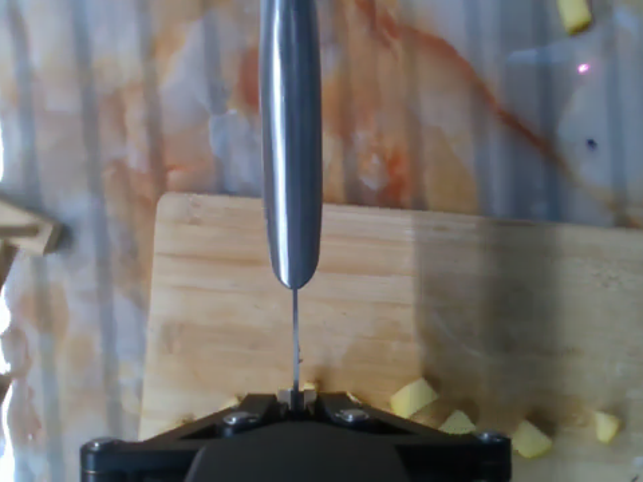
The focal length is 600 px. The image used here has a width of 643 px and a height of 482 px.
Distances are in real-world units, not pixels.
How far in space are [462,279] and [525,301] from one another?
0.127 ft

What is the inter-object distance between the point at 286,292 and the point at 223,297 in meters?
0.04

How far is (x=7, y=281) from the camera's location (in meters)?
0.38

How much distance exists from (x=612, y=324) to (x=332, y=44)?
234 mm

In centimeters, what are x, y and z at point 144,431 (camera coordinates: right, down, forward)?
(-10.7, 11.5, 36.6)

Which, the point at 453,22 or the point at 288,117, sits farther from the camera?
the point at 453,22

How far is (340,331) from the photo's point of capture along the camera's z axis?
0.36 metres

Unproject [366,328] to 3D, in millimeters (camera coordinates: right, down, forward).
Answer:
(27, 52, 360)

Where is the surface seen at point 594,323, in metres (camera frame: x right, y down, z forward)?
(0.158, 0.048, 0.358)

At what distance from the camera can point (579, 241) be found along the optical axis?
1.166ft

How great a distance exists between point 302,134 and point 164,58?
260mm

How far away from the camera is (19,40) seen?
1.222ft

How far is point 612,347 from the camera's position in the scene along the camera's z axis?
0.36 meters

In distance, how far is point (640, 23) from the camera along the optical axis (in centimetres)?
36.6

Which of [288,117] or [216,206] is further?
[216,206]

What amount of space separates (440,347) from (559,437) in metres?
0.09

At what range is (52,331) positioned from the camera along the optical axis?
14.99 inches

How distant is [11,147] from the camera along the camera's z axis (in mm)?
376

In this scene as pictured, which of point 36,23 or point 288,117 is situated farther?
point 36,23

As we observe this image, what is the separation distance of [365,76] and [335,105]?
25mm

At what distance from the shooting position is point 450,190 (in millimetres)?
373
